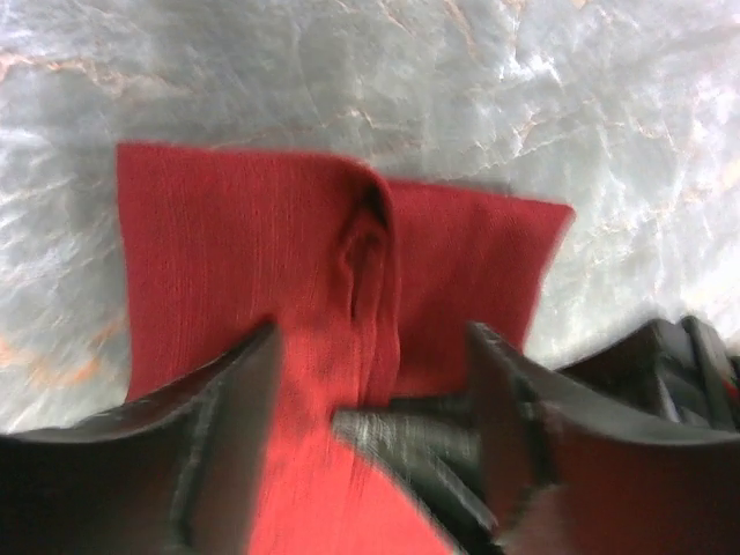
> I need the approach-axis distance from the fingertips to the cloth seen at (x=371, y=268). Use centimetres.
The cloth seen at (x=371, y=268) is 2.6 centimetres ahead.
